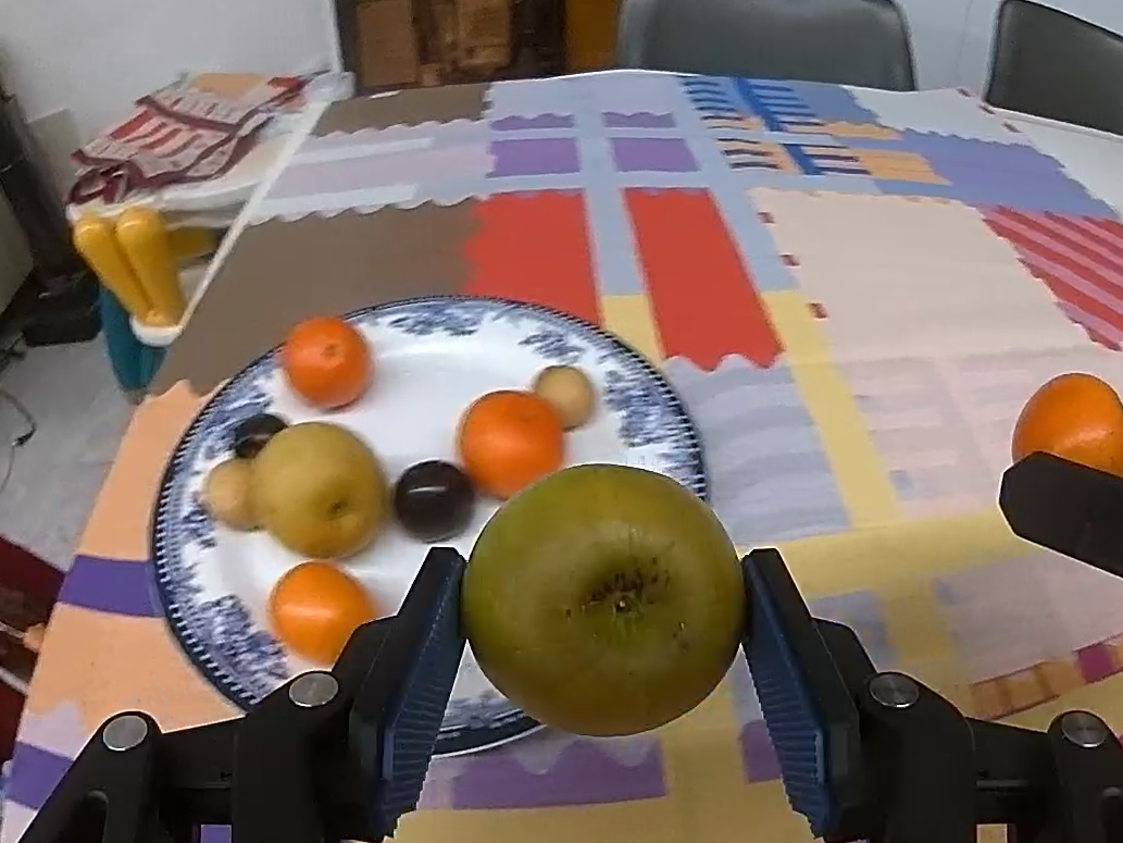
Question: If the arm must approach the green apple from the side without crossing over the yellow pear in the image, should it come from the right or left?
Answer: Right.

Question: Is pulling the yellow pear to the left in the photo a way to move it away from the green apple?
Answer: Yes.

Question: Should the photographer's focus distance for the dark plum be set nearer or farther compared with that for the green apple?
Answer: Farther.

